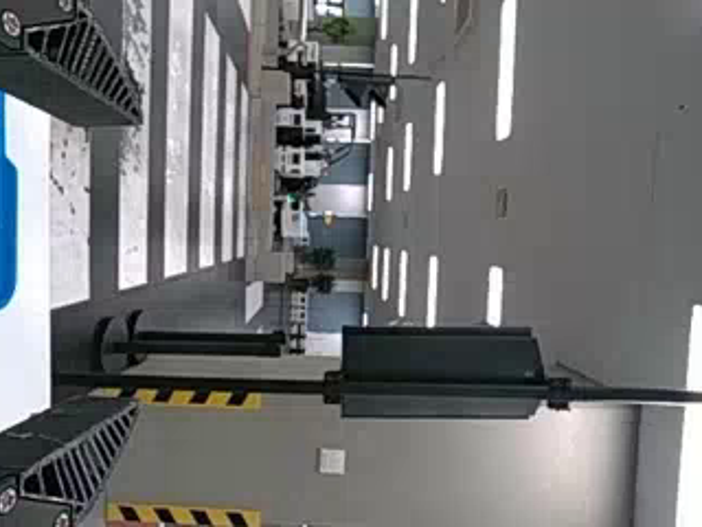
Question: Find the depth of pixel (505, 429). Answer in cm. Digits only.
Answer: 244

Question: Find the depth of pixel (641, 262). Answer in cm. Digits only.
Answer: 251

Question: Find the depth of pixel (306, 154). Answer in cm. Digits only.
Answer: 1010

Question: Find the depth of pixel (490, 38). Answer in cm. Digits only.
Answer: 493

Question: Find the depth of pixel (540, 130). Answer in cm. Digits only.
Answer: 371

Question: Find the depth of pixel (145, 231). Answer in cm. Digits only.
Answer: 282

